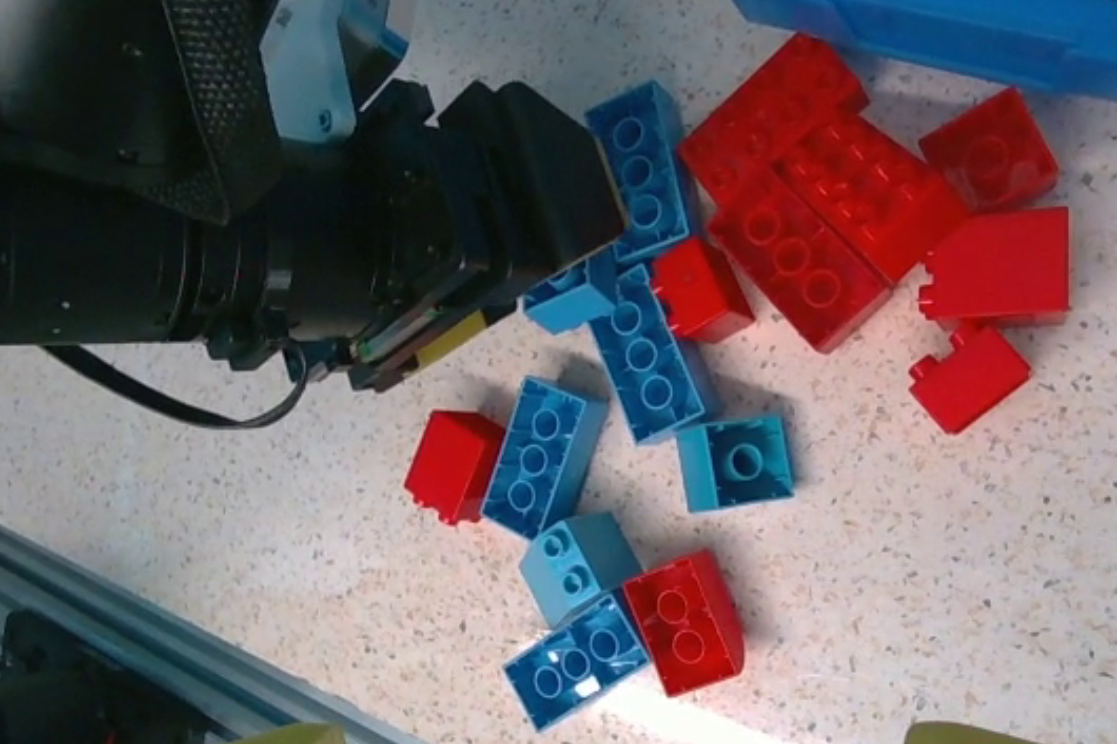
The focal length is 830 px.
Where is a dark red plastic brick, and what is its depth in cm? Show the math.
Pixel: (806, 83)
Endpoints: (692, 169), (843, 62)
Span in the image = √((843 - 692)² + (169 - 62)²) = 185 px
Actual span ≈ 6.3 cm
Distance from the camera = focal length × actual span / span in the image = 830 × 6.3 / 185 = 28.3 cm
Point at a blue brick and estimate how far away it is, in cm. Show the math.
Pixel: (557, 677)
Endpoints: (521, 699), (632, 625)
Span in the image = √((632 - 521)² + (699 - 625)²) = 133 px
Actual span ≈ 5.8 cm
Distance from the camera = focal length × actual span / span in the image = 830 × 5.8 / 133 = 36.2 cm
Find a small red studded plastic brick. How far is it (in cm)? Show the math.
Pixel: (993, 152)
Endpoints: (966, 113), (1017, 205)
Span in the image = √((1017 - 966)² + (205 - 113)²) = 105 px
Actual span ≈ 3.4 cm
Distance from the camera = focal length × actual span / span in the image = 830 × 3.4 / 105 = 26.9 cm
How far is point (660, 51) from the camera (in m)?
0.337
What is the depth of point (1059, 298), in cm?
24.4
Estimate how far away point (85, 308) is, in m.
0.179
